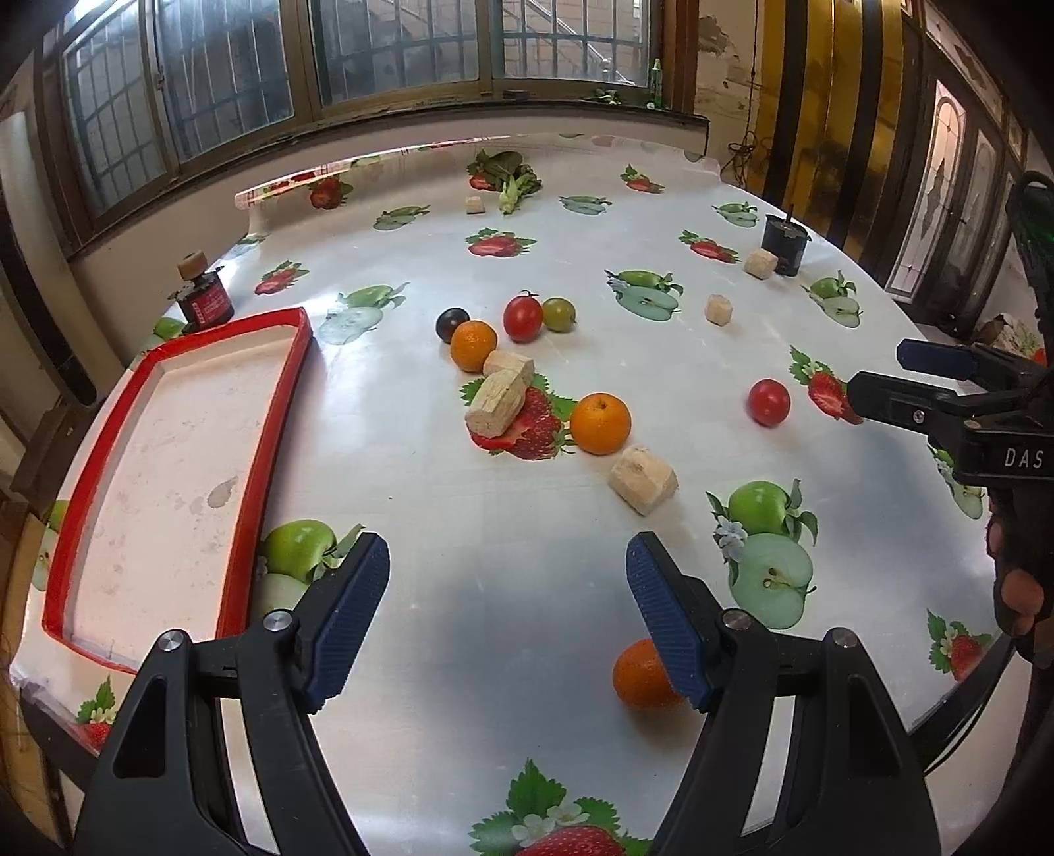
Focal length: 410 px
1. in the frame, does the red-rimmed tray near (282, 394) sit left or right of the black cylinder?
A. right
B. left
B.
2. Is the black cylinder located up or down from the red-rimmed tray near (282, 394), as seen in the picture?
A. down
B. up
B.
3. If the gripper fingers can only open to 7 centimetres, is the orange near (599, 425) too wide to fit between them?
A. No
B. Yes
A.
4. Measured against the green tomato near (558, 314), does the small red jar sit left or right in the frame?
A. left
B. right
A.
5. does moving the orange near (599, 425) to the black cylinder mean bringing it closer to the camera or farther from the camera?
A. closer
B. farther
B.
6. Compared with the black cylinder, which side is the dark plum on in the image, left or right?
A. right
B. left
B.
